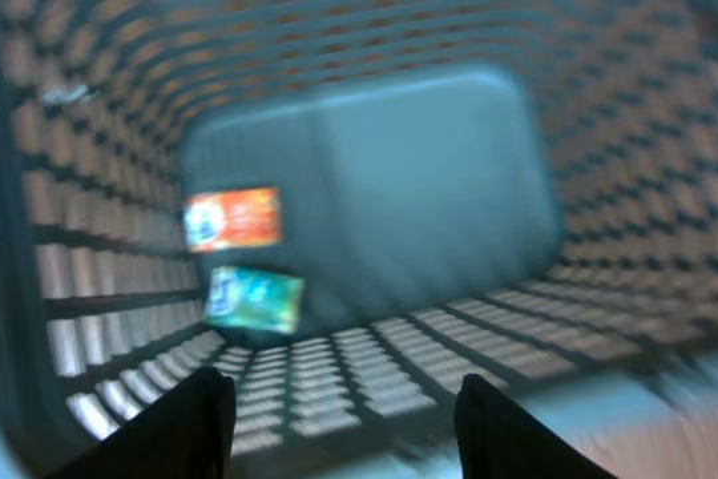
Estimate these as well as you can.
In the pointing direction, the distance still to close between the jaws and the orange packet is 11in.
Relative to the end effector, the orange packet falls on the left.
